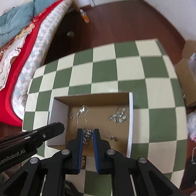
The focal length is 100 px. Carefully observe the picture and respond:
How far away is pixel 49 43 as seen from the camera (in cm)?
61.9

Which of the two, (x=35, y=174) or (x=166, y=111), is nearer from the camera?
(x=35, y=174)

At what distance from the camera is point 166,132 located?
19.4cm

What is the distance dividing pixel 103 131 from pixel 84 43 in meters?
1.087

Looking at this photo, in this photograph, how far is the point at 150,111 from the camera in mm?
224

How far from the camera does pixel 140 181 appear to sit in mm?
49

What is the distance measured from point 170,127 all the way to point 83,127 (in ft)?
0.727

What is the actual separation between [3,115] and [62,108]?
1.672ft

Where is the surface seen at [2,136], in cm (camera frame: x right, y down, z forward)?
(-152.7, 59.0, 104.2)

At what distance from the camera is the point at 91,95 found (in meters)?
0.211

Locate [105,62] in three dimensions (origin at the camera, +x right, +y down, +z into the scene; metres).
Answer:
(0.024, -0.109, 0.309)

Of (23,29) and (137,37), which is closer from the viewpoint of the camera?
(137,37)

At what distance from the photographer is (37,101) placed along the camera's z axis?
0.351 meters

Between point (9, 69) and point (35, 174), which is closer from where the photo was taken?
point (35, 174)

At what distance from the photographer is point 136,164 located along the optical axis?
0.214ft

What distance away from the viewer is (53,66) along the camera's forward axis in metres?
0.387

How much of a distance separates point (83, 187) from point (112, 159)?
237 millimetres
